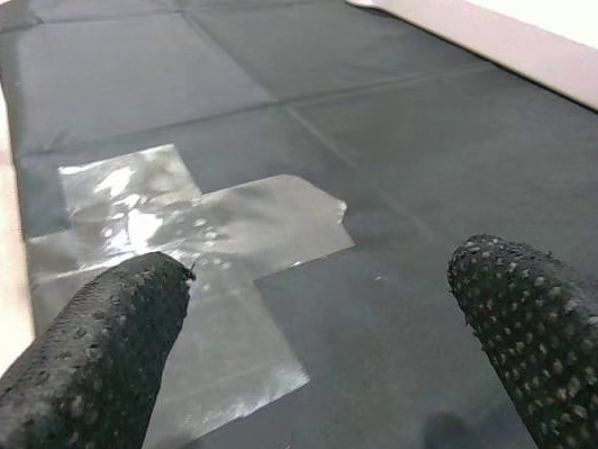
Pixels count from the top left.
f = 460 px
Input: In terms of distance to the camera, which is greater: the point at 174,316 or the point at 286,362?
Output: The point at 286,362.
Input: In terms of distance to the camera, which is greater: the point at 346,33 or the point at 569,385?
Output: The point at 346,33.
Input: In terms of distance to the camera, which is greater: the point at 79,12 or the point at 264,118?
Output: The point at 79,12.
Input: Estimate depth: the point at 45,71. Use cm.
Output: 29.8 cm.
